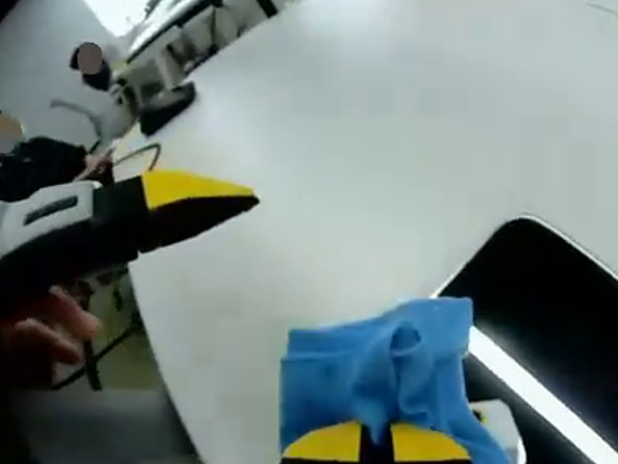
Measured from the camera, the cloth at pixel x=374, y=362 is 102 mm away.
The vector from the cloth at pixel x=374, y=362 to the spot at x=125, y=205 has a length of 109 mm.
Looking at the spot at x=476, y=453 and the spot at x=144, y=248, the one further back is the spot at x=144, y=248.
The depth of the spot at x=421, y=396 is 98 mm.
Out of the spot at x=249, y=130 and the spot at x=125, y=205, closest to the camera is the spot at x=125, y=205.
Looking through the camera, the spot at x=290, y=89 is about 311 mm away.
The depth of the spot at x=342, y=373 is 110 mm.
